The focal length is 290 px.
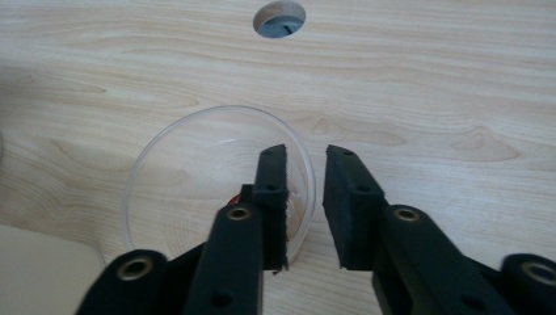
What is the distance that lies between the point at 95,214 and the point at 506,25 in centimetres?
34.5

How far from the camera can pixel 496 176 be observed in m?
0.174

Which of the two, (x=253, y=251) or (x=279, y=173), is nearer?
(x=253, y=251)

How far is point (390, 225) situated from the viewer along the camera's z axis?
0.225 feet

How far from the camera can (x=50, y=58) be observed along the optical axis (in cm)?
29.9

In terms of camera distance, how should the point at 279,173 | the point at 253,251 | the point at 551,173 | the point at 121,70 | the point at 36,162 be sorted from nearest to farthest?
the point at 253,251, the point at 279,173, the point at 551,173, the point at 36,162, the point at 121,70

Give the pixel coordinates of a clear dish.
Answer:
(197, 177)

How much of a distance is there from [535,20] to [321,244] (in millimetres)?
235

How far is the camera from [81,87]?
0.271 metres

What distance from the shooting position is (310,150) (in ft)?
0.666

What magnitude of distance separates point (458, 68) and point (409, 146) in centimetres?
7.6

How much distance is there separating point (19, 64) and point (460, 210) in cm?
42.8

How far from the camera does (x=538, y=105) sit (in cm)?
18.8

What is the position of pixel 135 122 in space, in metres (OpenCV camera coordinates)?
(-0.120, -0.029, 0.241)

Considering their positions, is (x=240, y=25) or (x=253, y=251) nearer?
(x=253, y=251)

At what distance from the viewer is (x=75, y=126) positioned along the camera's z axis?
25.2 cm

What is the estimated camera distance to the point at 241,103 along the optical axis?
0.231m

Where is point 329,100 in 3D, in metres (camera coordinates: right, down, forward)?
(0.040, -0.043, 0.217)
